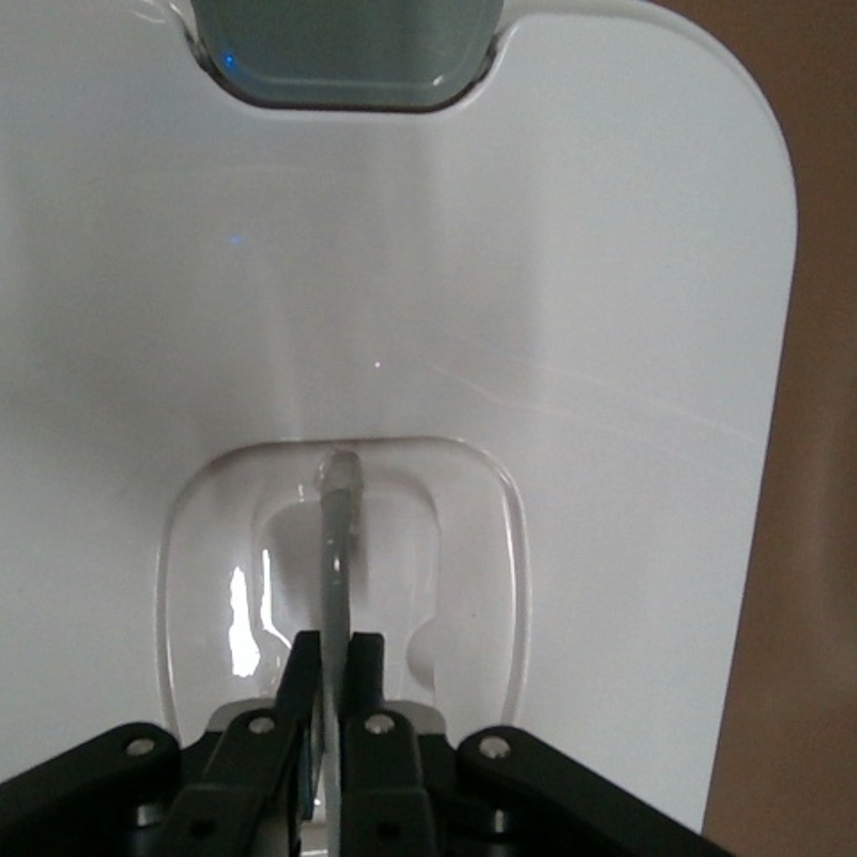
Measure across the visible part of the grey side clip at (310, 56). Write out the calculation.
True size ≈ 5.2 cm
Edges: (202, 56), (488, 56)
Apparent size = 488 - 202 = 286 px
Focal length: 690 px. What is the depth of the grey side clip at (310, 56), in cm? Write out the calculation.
Distance from the camera = focal length × true size / apparent size = 690 × 5.2 / 286 = 12.5 cm
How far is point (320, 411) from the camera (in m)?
0.15
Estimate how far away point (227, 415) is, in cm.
15.0
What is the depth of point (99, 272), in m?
0.14
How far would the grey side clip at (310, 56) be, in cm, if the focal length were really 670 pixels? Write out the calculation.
Distance from the camera = focal length × true size / apparent size = 670 × 5.2 / 286 = 12.2 cm
